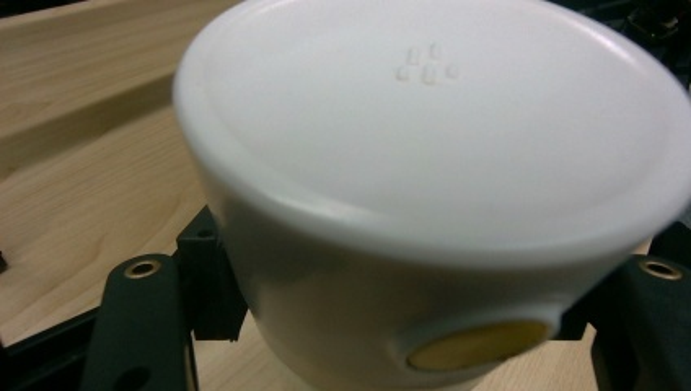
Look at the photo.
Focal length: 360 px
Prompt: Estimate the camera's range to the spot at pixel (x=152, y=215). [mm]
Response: About 191 millimetres

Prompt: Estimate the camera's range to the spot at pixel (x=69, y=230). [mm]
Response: About 181 millimetres

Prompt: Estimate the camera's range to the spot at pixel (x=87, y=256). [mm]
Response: About 174 millimetres

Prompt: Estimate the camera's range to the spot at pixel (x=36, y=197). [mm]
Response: About 191 millimetres

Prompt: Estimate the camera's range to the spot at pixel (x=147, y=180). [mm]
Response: About 206 millimetres

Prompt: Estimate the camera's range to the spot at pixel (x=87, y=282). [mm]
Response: About 166 millimetres

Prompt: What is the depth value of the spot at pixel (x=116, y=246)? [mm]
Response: About 178 millimetres

